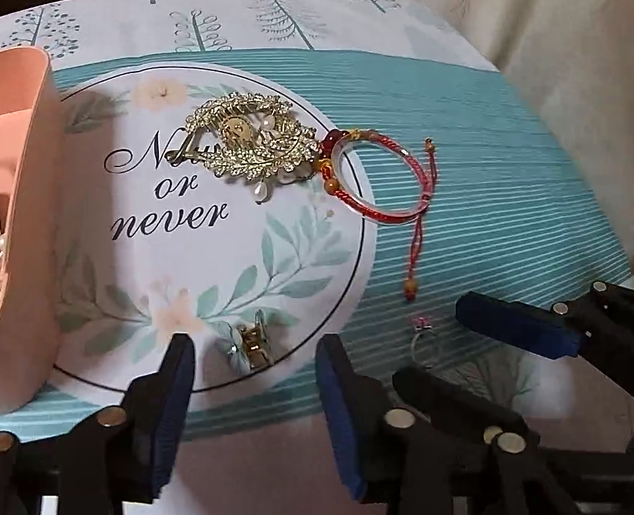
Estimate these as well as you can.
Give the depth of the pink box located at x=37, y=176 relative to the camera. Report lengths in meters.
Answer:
0.119 m.
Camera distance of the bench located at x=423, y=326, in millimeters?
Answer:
168 mm.
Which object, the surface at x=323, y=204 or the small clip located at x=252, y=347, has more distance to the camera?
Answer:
The surface at x=323, y=204.
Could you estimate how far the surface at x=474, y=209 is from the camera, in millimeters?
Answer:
215 mm.
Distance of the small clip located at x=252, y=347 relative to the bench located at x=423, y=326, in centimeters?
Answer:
7.7 cm.
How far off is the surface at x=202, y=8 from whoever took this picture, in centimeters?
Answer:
26.0 cm.
